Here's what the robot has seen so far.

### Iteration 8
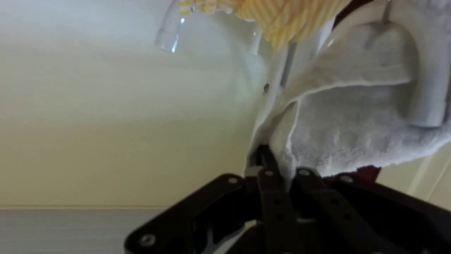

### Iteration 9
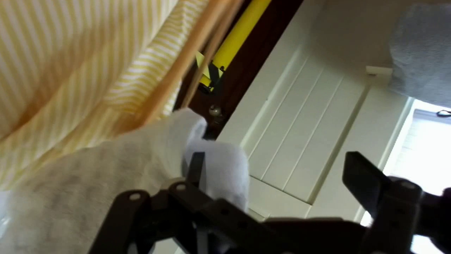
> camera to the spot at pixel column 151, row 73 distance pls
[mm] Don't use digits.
Two hundred forty-one millimetres
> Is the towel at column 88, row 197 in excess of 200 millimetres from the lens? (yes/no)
No
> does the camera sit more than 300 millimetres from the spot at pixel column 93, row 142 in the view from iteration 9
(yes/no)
No
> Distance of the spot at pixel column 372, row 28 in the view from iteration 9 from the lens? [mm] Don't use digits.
Nine hundred fifteen millimetres
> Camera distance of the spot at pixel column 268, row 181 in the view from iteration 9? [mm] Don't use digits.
Seven hundred eighty-eight millimetres
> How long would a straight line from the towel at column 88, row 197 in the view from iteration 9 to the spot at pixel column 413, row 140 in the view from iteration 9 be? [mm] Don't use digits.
Seven hundred seventy-eight millimetres
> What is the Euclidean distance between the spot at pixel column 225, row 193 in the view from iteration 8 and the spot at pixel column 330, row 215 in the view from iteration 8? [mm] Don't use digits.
Forty-one millimetres
